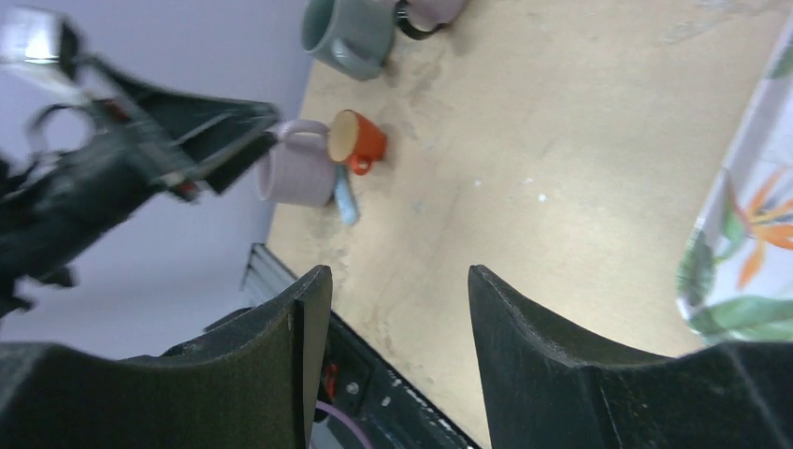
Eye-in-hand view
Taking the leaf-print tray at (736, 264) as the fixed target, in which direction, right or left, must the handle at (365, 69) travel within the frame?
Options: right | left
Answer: right
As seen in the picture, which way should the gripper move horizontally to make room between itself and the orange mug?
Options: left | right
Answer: right
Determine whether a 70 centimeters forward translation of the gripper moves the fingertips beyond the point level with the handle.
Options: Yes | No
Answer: Yes
